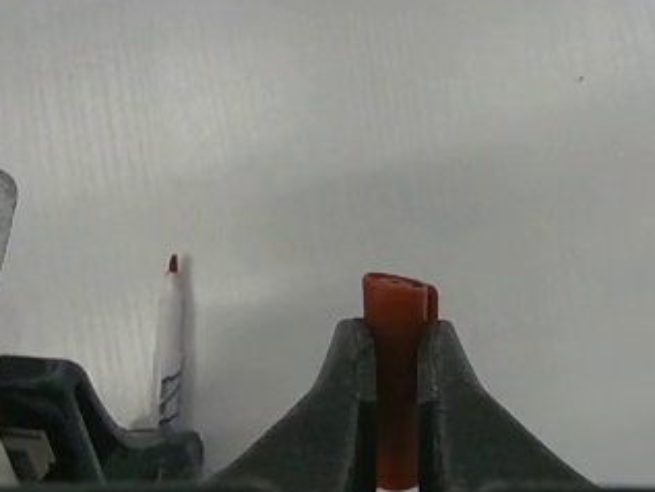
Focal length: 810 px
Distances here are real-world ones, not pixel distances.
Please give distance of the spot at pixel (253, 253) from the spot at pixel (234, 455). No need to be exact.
0.07 meters.
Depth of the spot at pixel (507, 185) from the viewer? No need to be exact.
0.28 meters.
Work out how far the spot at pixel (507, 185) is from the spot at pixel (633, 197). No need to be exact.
0.04 meters.
